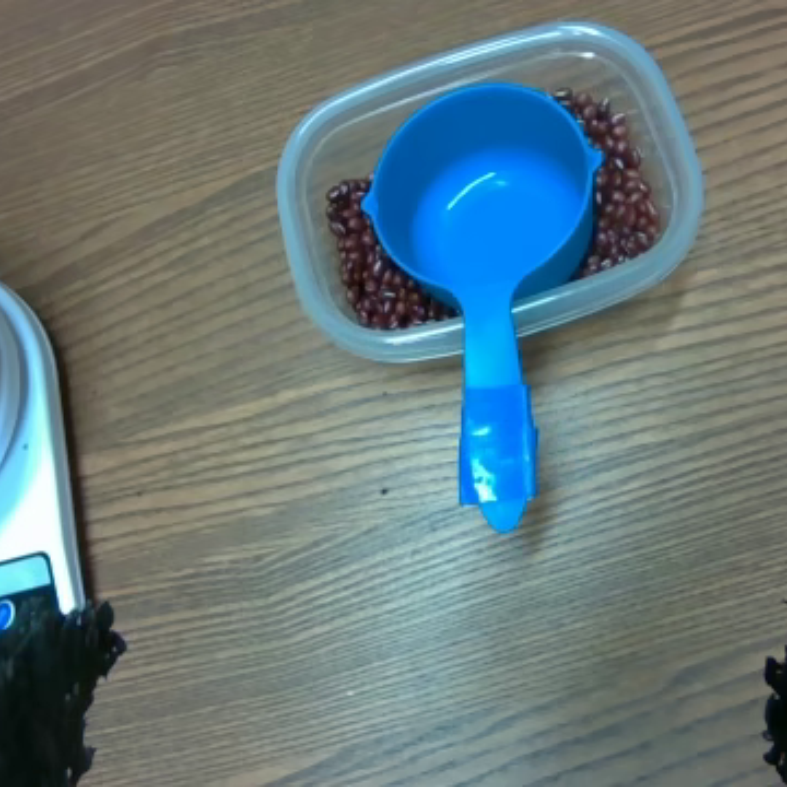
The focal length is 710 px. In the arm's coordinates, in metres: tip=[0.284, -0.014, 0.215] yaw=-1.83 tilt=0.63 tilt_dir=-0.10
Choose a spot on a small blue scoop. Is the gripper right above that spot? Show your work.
Small blue scoop: pixel (479, 200)
Where the gripper would land: (505, 566)
Offset right in the picture ~ -0.009 m
Offset up in the picture ~ 0.160 m
Picture right, in the arm's axes = (cos(yaw), sin(yaw)) = (cos(-1.83), sin(-1.83)) = (-0.256, -0.967)
Picture up, in the arm's axes = (-sin(yaw), cos(yaw)) = (0.967, -0.256)
Move = offset right * picture right + offset up * picture up = -0.009 * (-0.256, -0.967) + 0.160 * (0.967, -0.256) = (0.157, -0.032) m
New position = tip + move = (0.284, -0.014) + (0.157, -0.032) = (0.441, -0.046) m
Distance to move = sqrt(0.157**2 + (-0.032)**2) = 0.160 m
Lined up (within 0.02 m)? 0.160 >= 0.02, so no
